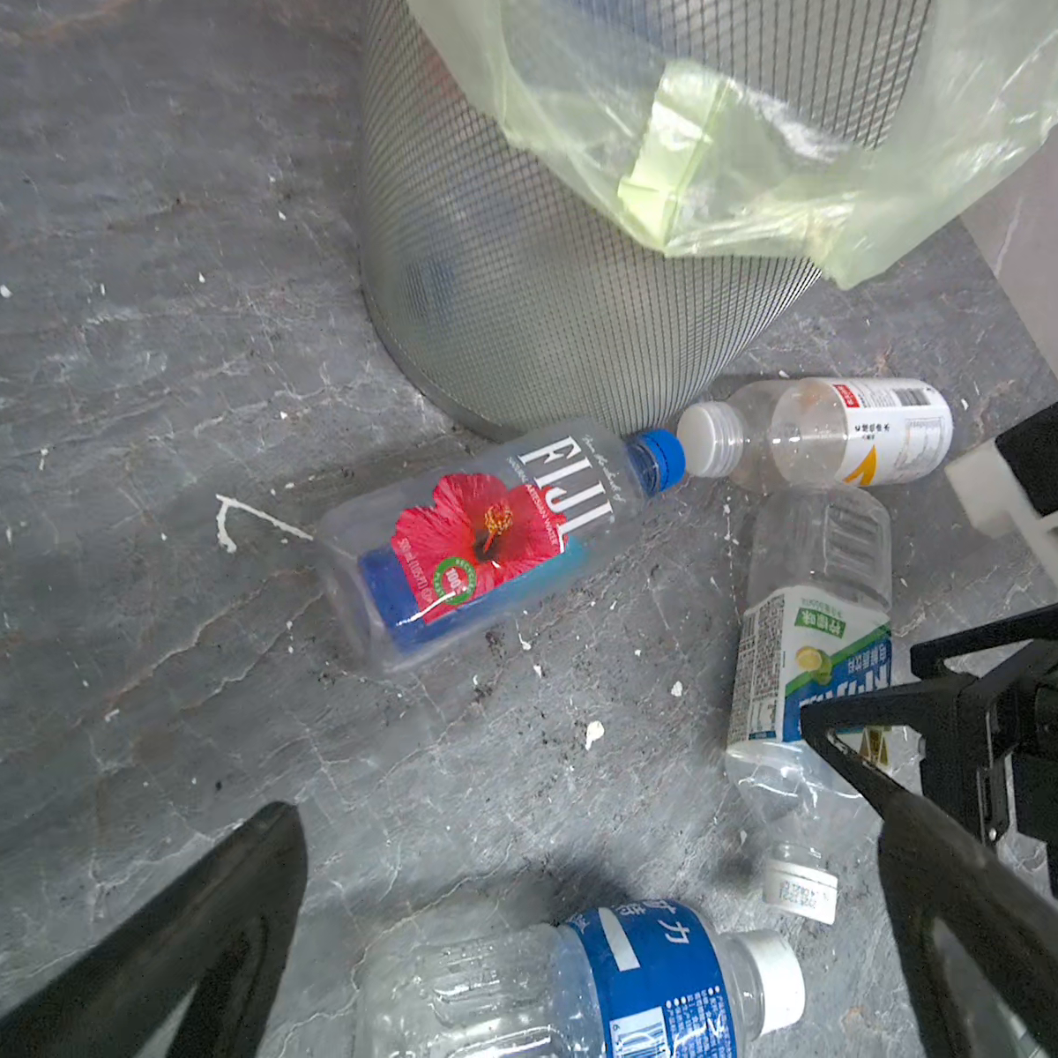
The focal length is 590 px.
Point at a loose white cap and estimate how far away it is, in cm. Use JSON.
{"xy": [800, 882], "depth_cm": 25.5}
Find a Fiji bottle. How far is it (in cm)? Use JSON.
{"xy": [484, 546], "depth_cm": 22.5}
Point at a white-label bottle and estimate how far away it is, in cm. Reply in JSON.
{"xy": [838, 432], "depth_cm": 34.6}
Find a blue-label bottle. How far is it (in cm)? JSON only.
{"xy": [627, 988], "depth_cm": 19.4}
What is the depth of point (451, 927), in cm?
23.2
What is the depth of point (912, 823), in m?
0.09
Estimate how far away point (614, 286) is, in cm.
22.7
